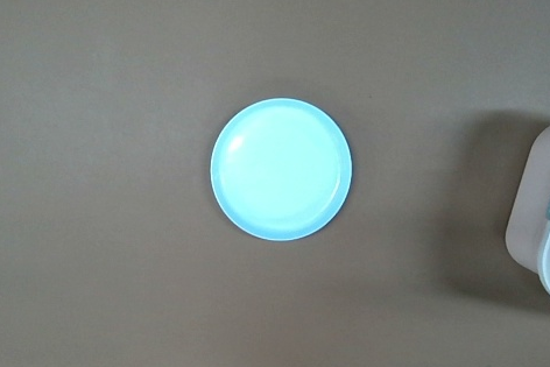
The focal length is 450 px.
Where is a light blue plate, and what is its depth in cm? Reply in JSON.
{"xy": [281, 169], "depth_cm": 60.6}
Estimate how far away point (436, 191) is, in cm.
60.9
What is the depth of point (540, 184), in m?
0.528
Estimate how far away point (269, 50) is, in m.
0.587
